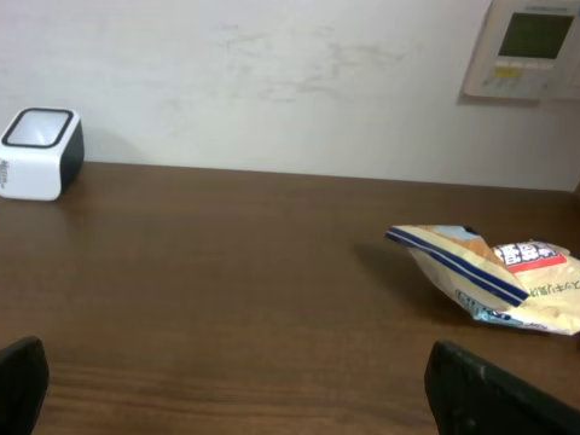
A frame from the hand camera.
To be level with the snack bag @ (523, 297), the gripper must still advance 16.0 centimeters.
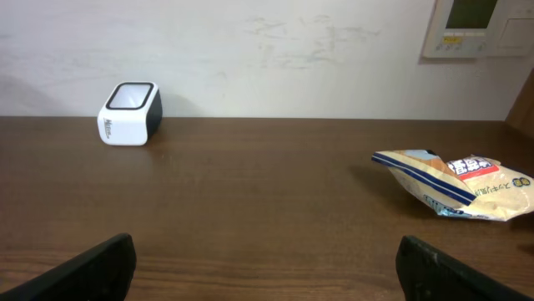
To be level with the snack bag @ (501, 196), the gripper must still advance 20.8 centimeters.
